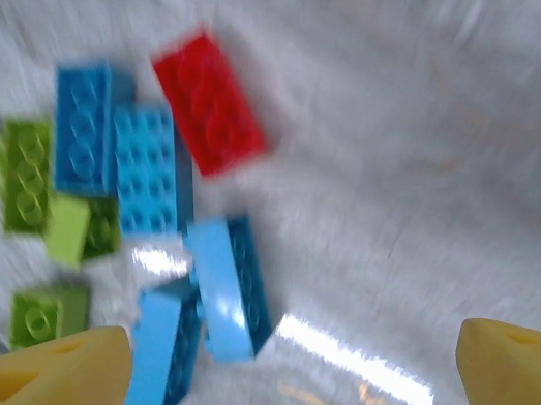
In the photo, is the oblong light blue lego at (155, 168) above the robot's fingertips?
Yes.
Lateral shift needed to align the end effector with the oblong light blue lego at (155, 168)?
Left 6.6 cm.
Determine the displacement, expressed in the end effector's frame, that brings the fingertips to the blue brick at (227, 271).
Left 2.8 cm, down 3.6 cm, forward 7.5 cm.
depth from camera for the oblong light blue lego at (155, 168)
Around 19.7 cm.
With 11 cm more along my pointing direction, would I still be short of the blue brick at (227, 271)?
No.
